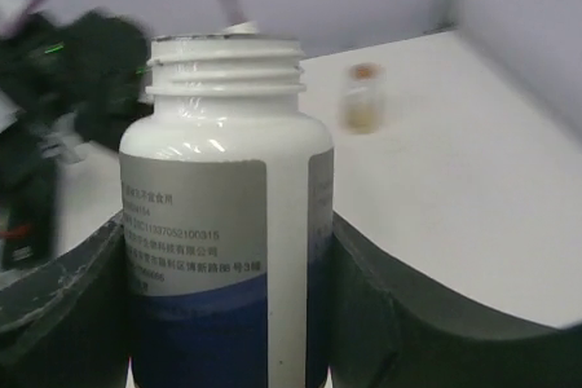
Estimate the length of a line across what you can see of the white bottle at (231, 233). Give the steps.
Actual size ≈ 4.6 cm
Edges: (126, 233), (330, 233)
Size in the image = 330 − 126 = 204 px
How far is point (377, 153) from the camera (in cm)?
70.1
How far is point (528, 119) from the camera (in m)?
0.724
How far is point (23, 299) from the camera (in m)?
0.081
